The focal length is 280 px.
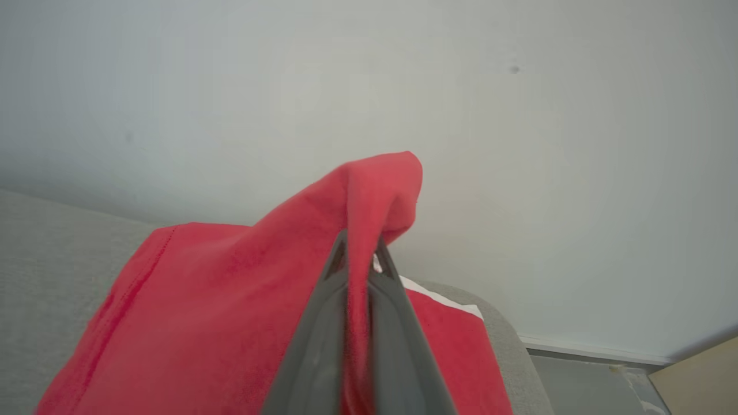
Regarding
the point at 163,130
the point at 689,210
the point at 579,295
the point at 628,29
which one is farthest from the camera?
the point at 579,295

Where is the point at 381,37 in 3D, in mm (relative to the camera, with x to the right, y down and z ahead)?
(10, -181, 264)

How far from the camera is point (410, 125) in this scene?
0.319 metres

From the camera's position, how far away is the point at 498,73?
0.282 metres

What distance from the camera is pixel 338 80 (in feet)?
0.950

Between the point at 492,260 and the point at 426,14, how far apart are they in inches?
13.87

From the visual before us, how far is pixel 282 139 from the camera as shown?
0.329 metres

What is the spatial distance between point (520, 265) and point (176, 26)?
1.769ft

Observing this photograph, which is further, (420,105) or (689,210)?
(689,210)

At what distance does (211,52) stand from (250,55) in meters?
0.038

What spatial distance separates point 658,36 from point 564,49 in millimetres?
103

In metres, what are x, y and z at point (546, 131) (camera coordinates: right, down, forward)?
(0.202, -0.112, 0.322)

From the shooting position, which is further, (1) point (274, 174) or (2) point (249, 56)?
(1) point (274, 174)

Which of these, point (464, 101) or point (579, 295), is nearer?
point (464, 101)

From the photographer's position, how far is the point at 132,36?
0.852 feet

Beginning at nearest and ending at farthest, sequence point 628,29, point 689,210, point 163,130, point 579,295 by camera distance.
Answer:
point 628,29 → point 163,130 → point 689,210 → point 579,295

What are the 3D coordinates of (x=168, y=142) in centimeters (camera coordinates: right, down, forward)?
(-24.0, -10.2, 32.8)

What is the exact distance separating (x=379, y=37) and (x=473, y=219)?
260 millimetres

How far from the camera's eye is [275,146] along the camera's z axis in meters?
0.334

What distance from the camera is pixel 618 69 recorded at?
0.273 m

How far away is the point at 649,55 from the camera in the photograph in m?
0.268

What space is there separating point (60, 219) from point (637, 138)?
0.582 metres

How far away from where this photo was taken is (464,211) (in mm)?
397
